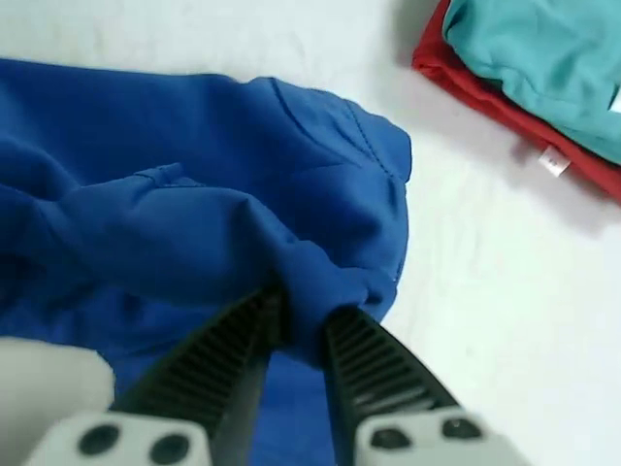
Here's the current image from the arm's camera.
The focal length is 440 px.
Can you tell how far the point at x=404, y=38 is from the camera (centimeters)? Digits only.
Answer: 25.1
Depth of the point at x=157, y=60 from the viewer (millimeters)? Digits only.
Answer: 230
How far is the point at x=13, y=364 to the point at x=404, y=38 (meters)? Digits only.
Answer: 0.264
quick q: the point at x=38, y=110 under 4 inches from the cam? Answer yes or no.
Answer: no
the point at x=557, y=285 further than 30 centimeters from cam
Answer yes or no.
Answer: no
